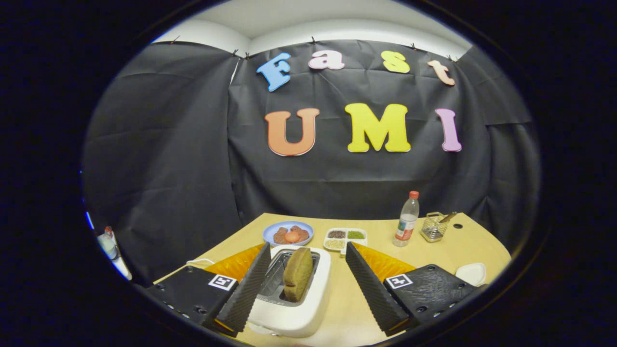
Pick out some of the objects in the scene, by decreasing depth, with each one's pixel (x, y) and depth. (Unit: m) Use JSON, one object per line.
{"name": "orange letter", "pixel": [277, 142], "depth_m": 0.848}
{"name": "blue letter", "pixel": [272, 70], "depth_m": 0.768}
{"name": "yellow letter", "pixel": [392, 123], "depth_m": 0.735}
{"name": "blue plate", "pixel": [268, 233], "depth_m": 0.596}
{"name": "white divided tray", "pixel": [328, 241], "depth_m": 0.543}
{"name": "clear plastic bottle", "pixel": [409, 213], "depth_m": 0.433}
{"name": "brown bread slice", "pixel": [297, 273], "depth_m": 0.170}

